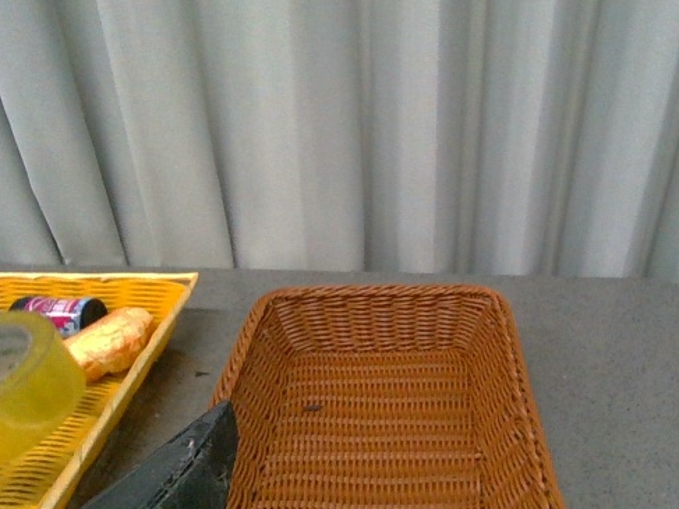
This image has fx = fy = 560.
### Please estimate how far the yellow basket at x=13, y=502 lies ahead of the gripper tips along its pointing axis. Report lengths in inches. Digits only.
7.7

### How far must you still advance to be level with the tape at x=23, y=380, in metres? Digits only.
0.200

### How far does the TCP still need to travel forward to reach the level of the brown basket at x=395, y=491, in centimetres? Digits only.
20.3

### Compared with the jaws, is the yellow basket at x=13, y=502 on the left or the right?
left

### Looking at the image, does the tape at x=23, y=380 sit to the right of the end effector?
no

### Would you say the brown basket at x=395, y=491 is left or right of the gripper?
left

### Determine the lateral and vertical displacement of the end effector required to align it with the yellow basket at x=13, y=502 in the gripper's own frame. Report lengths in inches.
left: 11.8 / down: 10.6

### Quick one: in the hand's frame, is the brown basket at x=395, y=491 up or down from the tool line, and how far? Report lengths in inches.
down: 10.4

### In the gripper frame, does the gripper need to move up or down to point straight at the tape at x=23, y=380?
down

